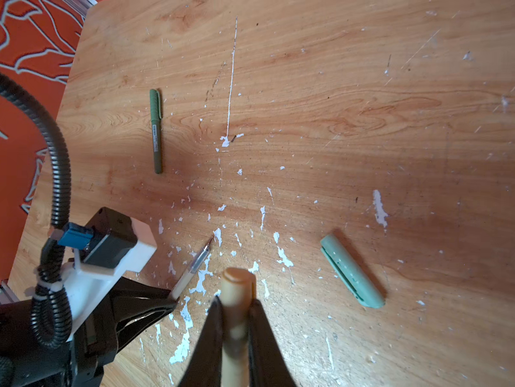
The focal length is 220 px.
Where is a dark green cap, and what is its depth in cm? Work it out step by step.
Location: (155, 103)
Opposite edges: (154, 89), (157, 120)
Size in the image = sqrt((157 - 154)^2 + (120 - 89)^2) = 31 px
Actual size: about 5.2 cm
Distance from the camera = focal length * actual size / size in the image = 220 * 5.2 / 31 = 36.9 cm
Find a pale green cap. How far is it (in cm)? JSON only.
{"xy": [352, 271], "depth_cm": 16.8}
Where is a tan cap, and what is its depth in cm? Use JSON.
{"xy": [237, 281], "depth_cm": 8.4}
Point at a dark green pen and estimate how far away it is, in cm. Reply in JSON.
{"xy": [155, 134], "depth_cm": 32.9}
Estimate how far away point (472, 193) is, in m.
0.151
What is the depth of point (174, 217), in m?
0.289
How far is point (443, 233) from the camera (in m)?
0.155
